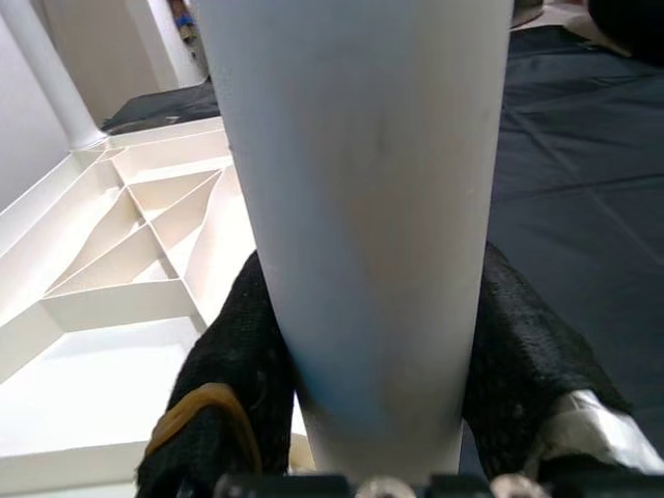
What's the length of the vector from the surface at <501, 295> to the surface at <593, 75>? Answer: about 63.3 cm
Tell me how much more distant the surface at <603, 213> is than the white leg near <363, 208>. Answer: about 26.7 cm
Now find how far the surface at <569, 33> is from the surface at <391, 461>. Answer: about 88.4 cm
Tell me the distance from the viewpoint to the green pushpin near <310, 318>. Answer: not visible
